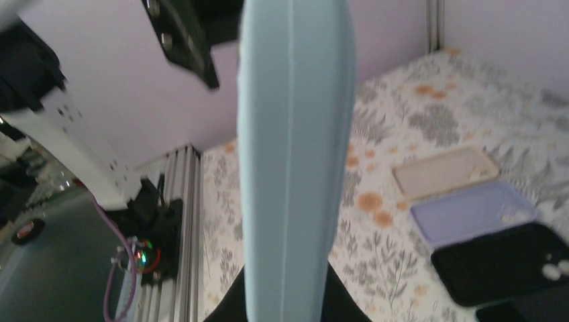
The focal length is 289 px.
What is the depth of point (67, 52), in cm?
62.2
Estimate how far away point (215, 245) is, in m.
0.543
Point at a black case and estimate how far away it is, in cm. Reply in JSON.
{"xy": [503, 263], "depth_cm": 35.8}
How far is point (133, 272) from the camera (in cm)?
8.1
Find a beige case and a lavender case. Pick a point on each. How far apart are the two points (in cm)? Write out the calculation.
Beige case: pixel (446, 172), depth: about 48.1 cm
Lavender case: pixel (473, 211), depth: about 41.9 cm
Offset in the image plane: about 5.5 cm
Depth offset = 48.1 - 41.9 = 6.2 cm
Distance = sqrt(offset in the image plane^2 + depth offset^2) = sqrt(5.5^2 + 6.2^2) = 8.3 cm
